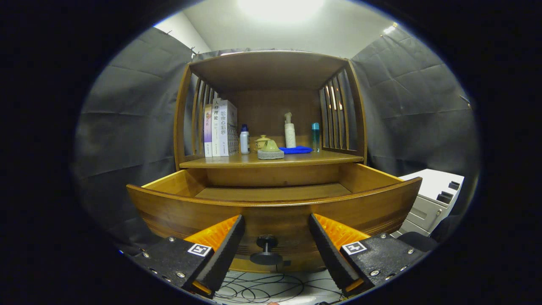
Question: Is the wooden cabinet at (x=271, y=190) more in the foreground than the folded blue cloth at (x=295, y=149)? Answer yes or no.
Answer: Yes.

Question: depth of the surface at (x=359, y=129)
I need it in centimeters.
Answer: 34.5

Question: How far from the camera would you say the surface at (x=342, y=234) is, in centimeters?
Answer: 9.0

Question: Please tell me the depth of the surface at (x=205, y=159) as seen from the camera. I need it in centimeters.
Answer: 42.1

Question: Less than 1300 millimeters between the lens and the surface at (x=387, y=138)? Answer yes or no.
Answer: Yes.

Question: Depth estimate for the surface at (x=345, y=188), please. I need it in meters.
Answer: 0.408

